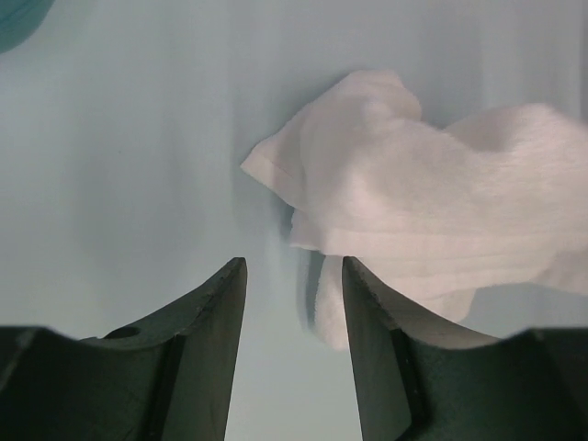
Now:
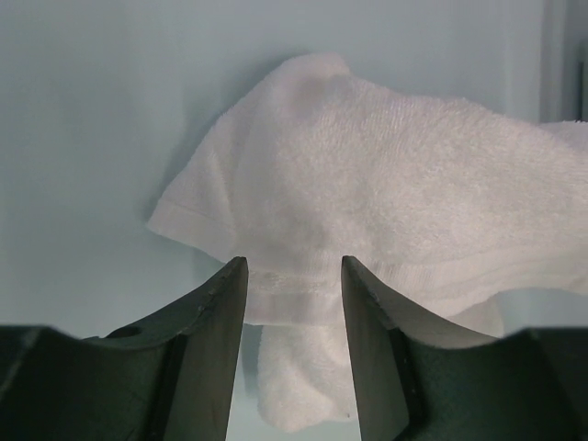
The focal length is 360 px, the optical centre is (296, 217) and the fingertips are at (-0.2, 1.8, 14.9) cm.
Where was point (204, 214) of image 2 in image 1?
[285, 171]
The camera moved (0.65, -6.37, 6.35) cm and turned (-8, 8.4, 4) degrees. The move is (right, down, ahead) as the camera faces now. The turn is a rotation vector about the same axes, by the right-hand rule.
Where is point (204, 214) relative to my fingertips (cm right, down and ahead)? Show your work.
Match in image 1: (285, 171)
Lens distortion: small
With the camera's turn undone = (285, 171) rotated by (8, -8.4, -4) degrees = (225, 120)
Parallax in y = 120 − 214 = -94 px
Pixels from centre = 120 − 217 = -97 px
Depth = (focal length × move down − pixels from centre × move ahead) / parallax = (360 × (-6.37) − (-97) × 6.35) / (-94) = (-2293.2 − (-615.95)) / (-94) = -1677.25 / (-94) = 17.8 cm
Right of the camera = (x − centre x) × depth / focal length = (204 − 296) × 17.8 / 360 = -4.5 cm
Down from the camera = (y − centre y) × depth / focal length = (214 − 217) × 17.8 / 360 = -0.1 cm
From the fingertips = (right, down, depth) − fingertips = (-4.5, -0.1, 17.8) − (-0.2, 1.8, 14.9) = (-4.3, -1.9, 2.9) cm
If I closed now, would that point be between the fingertips? no
